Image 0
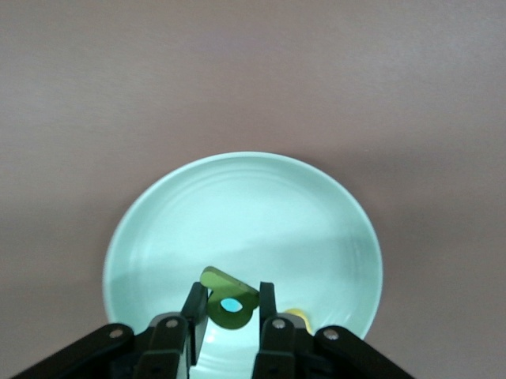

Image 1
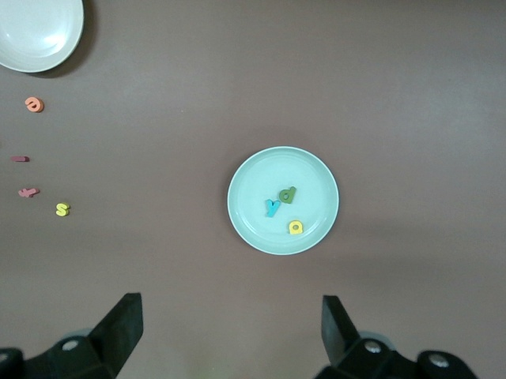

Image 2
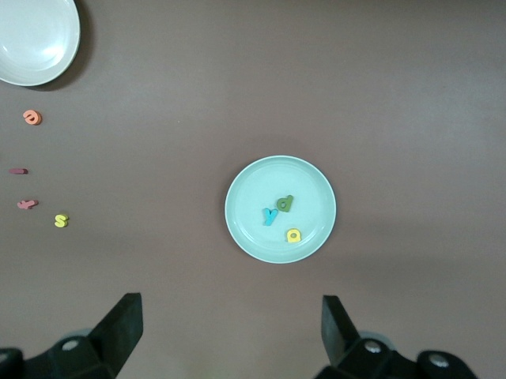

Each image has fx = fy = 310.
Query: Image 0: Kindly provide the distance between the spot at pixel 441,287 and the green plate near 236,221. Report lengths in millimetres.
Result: 185
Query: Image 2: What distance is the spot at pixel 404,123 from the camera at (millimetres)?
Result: 540
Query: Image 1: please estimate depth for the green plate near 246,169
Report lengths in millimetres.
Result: 546
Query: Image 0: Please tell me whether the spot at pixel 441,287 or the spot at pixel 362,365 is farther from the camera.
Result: spot at pixel 441,287
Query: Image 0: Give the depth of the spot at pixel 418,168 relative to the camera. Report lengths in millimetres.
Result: 237
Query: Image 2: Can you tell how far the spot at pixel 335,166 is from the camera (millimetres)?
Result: 555
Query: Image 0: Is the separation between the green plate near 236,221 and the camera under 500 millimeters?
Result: Yes.
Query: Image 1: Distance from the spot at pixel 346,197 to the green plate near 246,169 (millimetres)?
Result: 192
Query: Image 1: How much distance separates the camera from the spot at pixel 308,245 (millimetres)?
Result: 560
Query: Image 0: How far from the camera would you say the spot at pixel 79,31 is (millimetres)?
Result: 201
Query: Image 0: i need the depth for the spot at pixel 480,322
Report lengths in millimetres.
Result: 268
